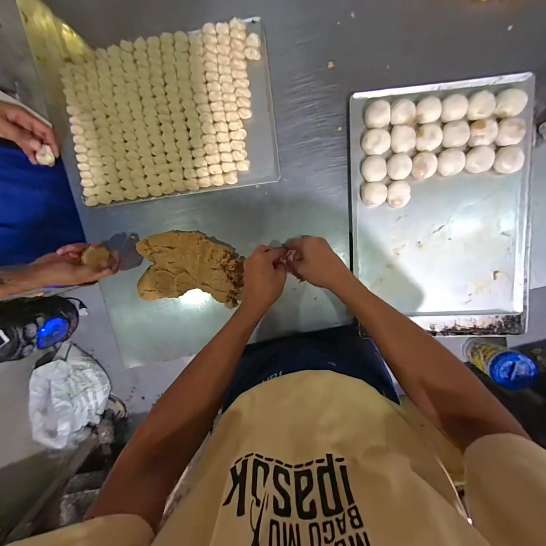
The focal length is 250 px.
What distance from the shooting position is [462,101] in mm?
481

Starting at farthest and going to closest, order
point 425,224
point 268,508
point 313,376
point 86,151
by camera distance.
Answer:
point 86,151, point 425,224, point 313,376, point 268,508

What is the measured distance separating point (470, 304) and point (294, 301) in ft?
1.244

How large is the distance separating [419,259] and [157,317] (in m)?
0.646

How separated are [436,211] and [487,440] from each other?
0.421 meters

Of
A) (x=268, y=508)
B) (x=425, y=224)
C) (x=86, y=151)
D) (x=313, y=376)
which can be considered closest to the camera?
(x=268, y=508)

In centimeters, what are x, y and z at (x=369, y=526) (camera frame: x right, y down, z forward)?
(7.2, 19.0, 18.8)

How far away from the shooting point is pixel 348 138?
53.3cm

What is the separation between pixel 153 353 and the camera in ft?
2.201

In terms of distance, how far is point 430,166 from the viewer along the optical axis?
1.633 ft

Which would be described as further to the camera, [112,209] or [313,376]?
[112,209]

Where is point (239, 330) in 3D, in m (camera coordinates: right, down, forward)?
(-0.057, 0.099, 0.429)

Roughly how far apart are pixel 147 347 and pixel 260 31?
2.579 feet

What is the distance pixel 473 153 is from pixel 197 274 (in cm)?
61.8

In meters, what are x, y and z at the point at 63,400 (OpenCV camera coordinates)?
(-1.326, 0.806, 1.588)

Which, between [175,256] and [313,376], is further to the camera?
[175,256]

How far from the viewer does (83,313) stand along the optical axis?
5.516 ft

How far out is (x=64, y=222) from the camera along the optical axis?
2.290 feet

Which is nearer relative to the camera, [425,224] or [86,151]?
[425,224]

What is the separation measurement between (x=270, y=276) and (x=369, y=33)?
0.562 metres

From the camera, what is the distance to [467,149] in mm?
504

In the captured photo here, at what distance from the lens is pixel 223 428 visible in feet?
1.130

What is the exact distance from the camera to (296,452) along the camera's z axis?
10.70 inches
